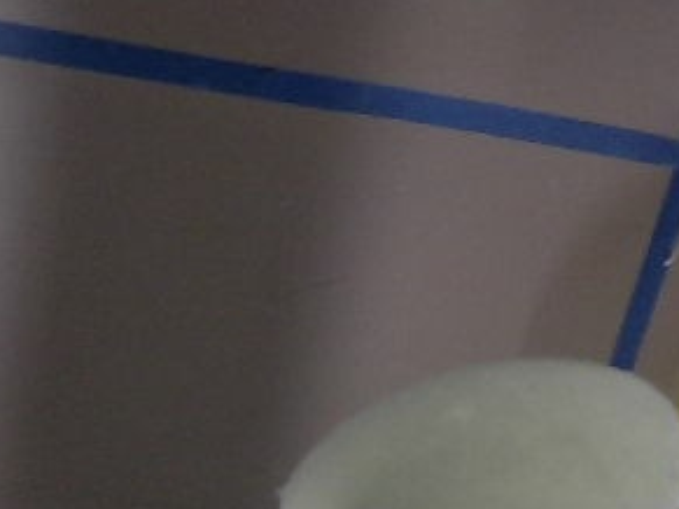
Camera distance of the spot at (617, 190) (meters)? Estimated at 0.351 m.
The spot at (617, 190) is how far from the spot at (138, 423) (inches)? Best guess: 7.0 in.
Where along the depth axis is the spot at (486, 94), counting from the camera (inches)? Approximately 13.1 in.
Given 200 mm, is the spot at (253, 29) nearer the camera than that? no
